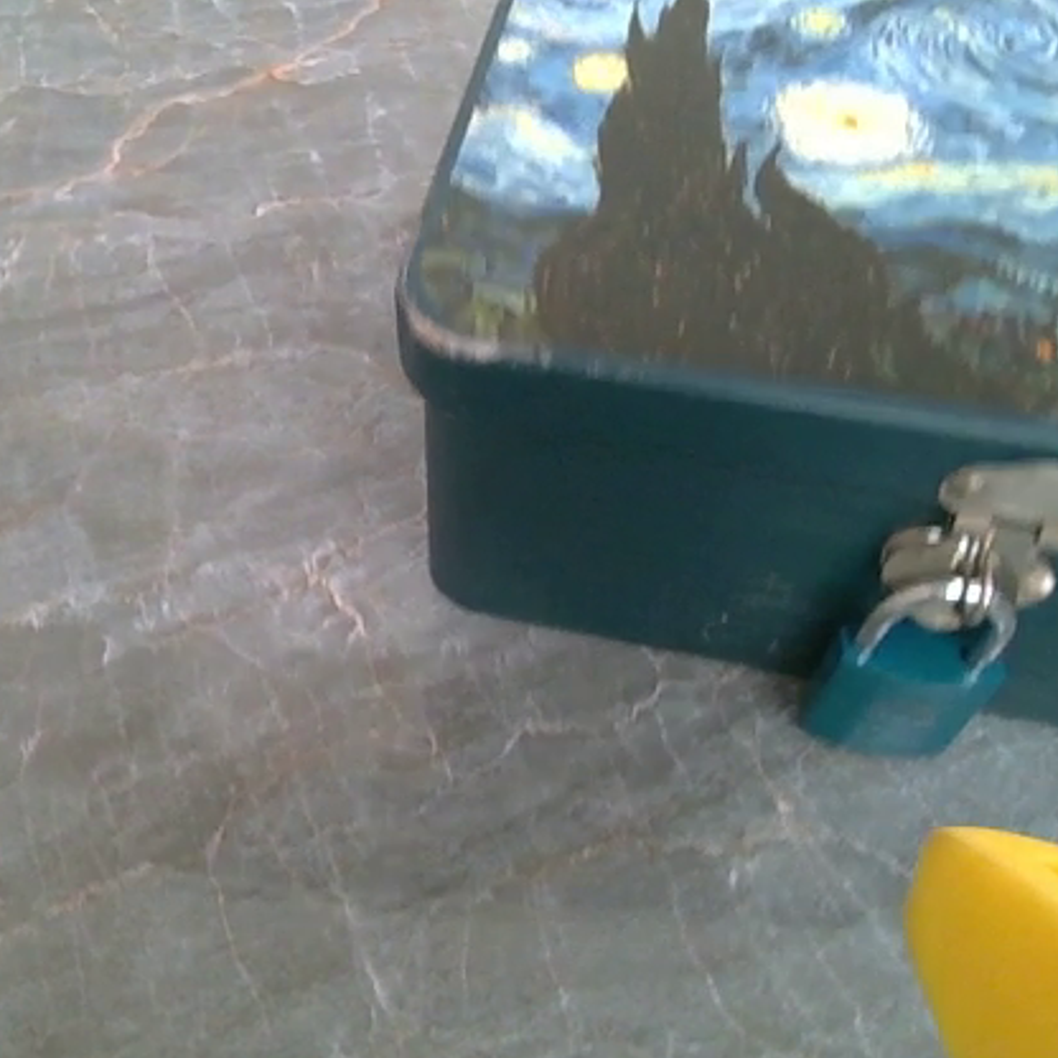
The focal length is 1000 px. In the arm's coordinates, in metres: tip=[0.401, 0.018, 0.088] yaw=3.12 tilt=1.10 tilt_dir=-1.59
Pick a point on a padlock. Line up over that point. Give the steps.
Padlock: at (906, 675)
Spot straight below the gripper: (423, 1022)
Error right in the image ≈ 0.076 m
Error up in the image ≈ 0.044 m
Image right, in the arm's axes = (cos(yaw), sin(yaw)) = (cos(3.12), sin(3.12)) = (-1.000, 0.022)
Image up, in the arm's axes = (-sin(yaw), cos(yaw)) = (-0.022, -1.000)
Move = error right * image right + error up * image up = 0.076 * (-1.000, 0.022) + 0.044 * (-0.022, -1.000) = (-0.077, -0.042) m
Target = tip + move = (0.401, 0.018) + (-0.077, -0.042) = (0.324, -0.024) m
Length of the move = sqrt((-0.077)^2 + (-0.042)^2) = 0.088 m
Lined up before the move (within 0.02 m)? 0.088 >= 0.02, so no
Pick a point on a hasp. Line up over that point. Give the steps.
Hasp: at (1021, 509)
Spot straight below the gripper: (423, 1022)
Error right in the image ≈ 0.079 m
Error up in the image ≈ 0.048 m
Image right, in the arm's axes = (cos(yaw), sin(yaw)) = (cos(3.12), sin(3.12)) = (-1.000, 0.022)
Image up, in the arm's axes = (-sin(yaw), cos(yaw)) = (-0.022, -1.000)
Move = error right * image right + error up * image up = 0.079 * (-1.000, 0.022) + 0.048 * (-0.022, -1.000) = (-0.080, -0.046) m
Target = tip + move = (0.401, 0.018) + (-0.080, -0.046) = (0.321, -0.028) m
Length of the move = sqrt((-0.080)^2 + (-0.046)^2) = 0.092 m
Lined up before the move (within 0.02 m)? 0.092 >= 0.02, so no
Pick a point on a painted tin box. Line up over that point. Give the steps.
Painted tin box: at (817, 222)
Spot straight below the gripper: (423, 1022)
Error right in the image ≈ 0.059 m
Error up in the image ≈ 0.089 m
Image right, in the arm's axes = (cos(yaw), sin(yaw)) = (cos(3.12), sin(3.12)) = (-1.000, 0.022)
Image up, in the arm's axes = (-sin(yaw), cos(yaw)) = (-0.022, -1.000)
Move = error right * image right + error up * image up = 0.059 * (-1.000, 0.022) + 0.089 * (-0.022, -1.000) = (-0.061, -0.088) m
Target = tip + move = (0.401, 0.018) + (-0.061, -0.088) = (0.340, -0.070) m
Length of the move = sqrt((-0.061)^2 + (-0.088)^2) = 0.107 m
Lined up before the move (within 0.02 m)? 0.107 >= 0.02, so no
